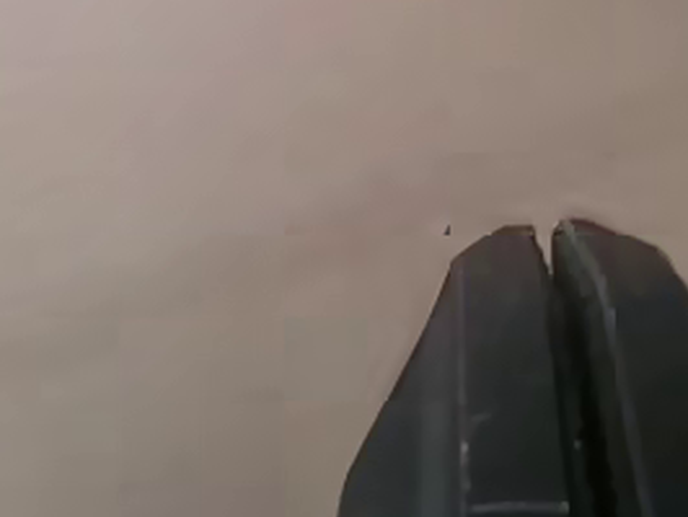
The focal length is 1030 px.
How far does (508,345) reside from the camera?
7.2 cm

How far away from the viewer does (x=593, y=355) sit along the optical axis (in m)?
0.071

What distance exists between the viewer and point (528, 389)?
68 mm

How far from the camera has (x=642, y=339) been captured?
70 mm

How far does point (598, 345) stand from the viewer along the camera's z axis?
7.1 centimetres
